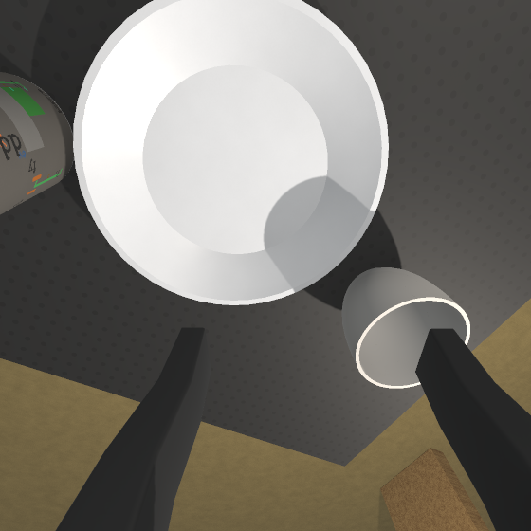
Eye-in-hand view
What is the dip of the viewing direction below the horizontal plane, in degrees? 62°.
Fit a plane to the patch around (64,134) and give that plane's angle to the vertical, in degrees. 0°.
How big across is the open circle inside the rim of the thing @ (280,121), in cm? 20.2 cm.
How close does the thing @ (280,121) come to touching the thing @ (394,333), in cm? 2.7 cm.
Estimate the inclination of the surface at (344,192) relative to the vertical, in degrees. 59°.
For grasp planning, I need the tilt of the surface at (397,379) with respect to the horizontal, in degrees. 90°.
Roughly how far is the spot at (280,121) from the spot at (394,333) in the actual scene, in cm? 21.6 cm.
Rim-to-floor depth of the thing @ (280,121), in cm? 2.0 cm.
